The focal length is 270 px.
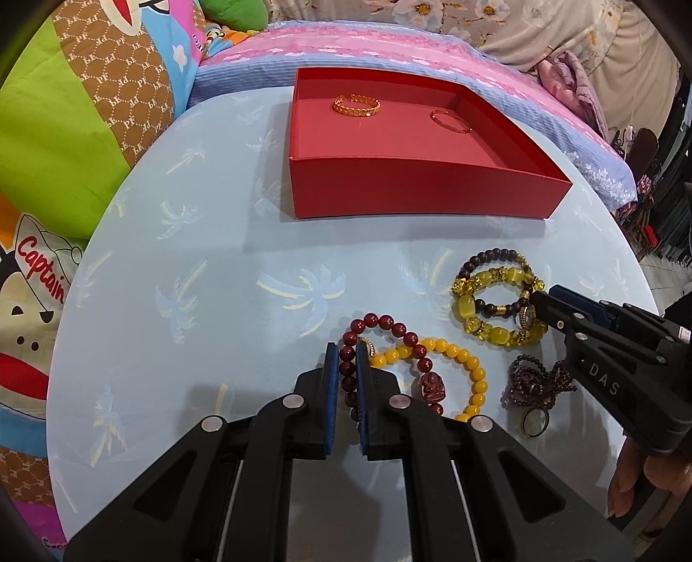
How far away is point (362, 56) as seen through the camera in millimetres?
366

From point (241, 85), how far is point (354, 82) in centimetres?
22.6

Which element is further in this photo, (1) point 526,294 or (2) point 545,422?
(1) point 526,294

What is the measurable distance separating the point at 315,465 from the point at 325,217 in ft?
0.504

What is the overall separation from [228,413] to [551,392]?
0.185 m

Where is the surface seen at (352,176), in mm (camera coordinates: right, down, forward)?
(4, -63, 152)

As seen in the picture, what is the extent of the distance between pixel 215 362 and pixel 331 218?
0.120 meters

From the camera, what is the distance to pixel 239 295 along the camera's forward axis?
147 mm

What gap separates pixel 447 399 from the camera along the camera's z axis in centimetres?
12.5

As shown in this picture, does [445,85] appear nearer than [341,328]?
No

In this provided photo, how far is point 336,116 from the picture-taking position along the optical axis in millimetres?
269

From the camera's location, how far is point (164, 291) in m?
0.143

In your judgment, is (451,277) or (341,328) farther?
(451,277)

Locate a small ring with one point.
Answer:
[533, 423]

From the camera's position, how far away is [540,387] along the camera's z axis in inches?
4.56

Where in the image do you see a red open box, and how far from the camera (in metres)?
[424, 194], 0.170 metres

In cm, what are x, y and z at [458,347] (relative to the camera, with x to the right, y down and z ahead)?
(6.5, 3.8, 14.0)

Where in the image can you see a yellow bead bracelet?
[459, 350]

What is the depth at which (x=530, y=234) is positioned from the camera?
19.4 centimetres

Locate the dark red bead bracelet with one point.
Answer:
(380,322)

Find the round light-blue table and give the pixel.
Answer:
[216,259]

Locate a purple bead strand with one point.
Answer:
(536, 384)

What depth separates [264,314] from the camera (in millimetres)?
143
